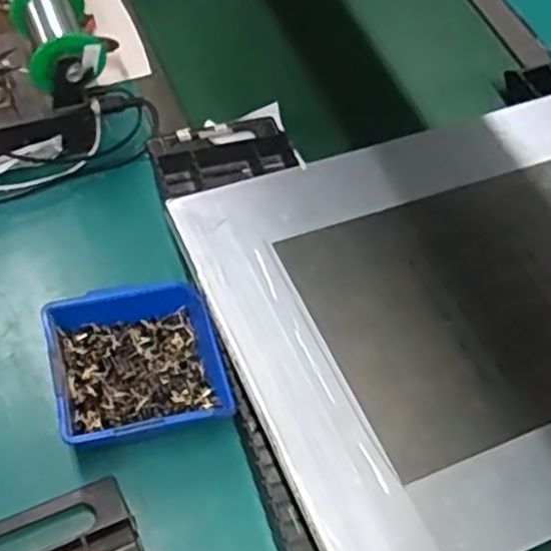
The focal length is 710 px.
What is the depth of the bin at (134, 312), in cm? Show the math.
Endpoints: (52, 382), (219, 347)
Physical span ~ 13.6 cm
Span in pixels = sqrt((219 - 52)**2 + (382 - 347)**2) = 171 px
Depth = focal length * physical span / span in pixels = 710 * 13.6 / 171 = 56.5 cm
